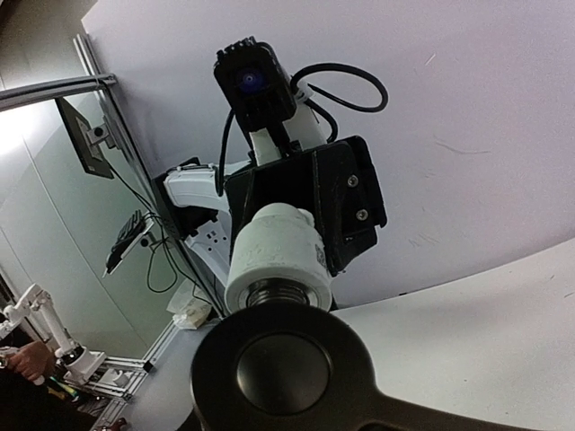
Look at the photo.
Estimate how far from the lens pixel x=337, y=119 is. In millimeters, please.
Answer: About 560 mm from the camera.
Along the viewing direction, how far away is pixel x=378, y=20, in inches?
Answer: Somewhere near 18 in.
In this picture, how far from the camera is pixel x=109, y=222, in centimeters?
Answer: That's 140 cm.
